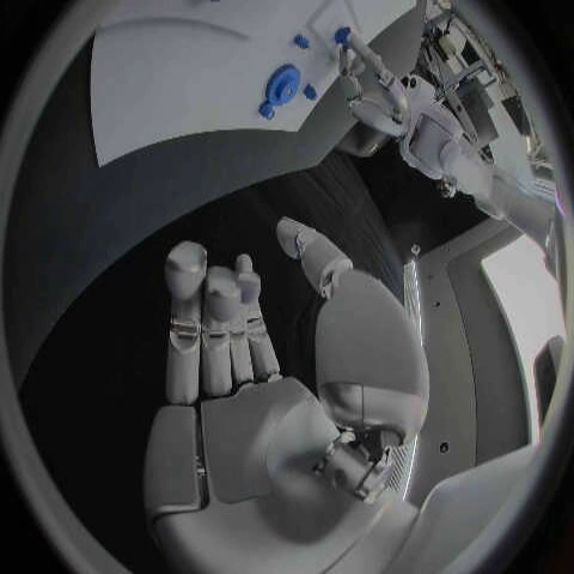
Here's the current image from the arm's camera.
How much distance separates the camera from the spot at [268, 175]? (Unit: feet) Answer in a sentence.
In this image, the depth of the spot at [268, 175] is roughly 1.4 ft.

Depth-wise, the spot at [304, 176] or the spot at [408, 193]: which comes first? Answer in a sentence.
Out of the spot at [304, 176] and the spot at [408, 193], closest to the camera is the spot at [304, 176].

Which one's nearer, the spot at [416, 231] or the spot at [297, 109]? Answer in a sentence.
Comparing the spot at [416, 231] and the spot at [297, 109], the smaller distance from the camera belongs to the spot at [297, 109].

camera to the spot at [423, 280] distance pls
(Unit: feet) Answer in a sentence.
The distance from the camera to the spot at [423, 280] is 8.2 ft.

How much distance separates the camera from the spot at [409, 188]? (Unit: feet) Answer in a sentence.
From the look of it, the spot at [409, 188] is 7.8 ft from the camera.

